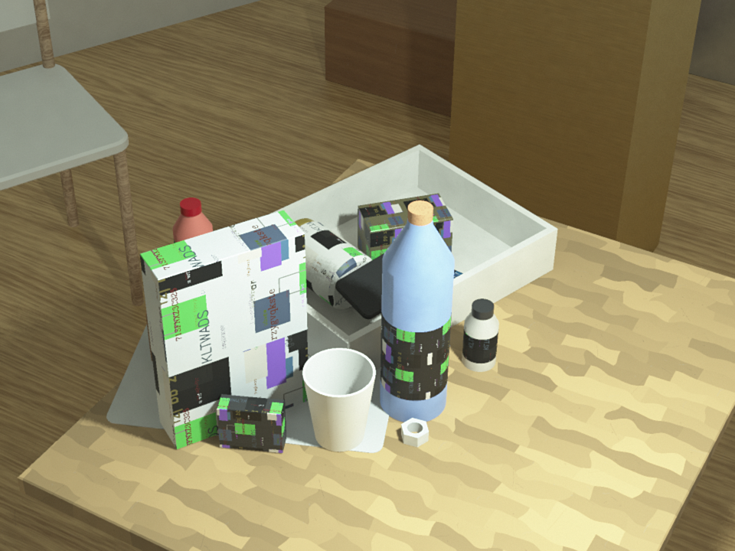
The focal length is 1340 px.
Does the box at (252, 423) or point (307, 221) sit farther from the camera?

Point (307, 221).

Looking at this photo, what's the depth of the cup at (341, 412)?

5.4 ft.

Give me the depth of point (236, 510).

5.3 ft.

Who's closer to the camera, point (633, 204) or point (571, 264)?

Point (571, 264).

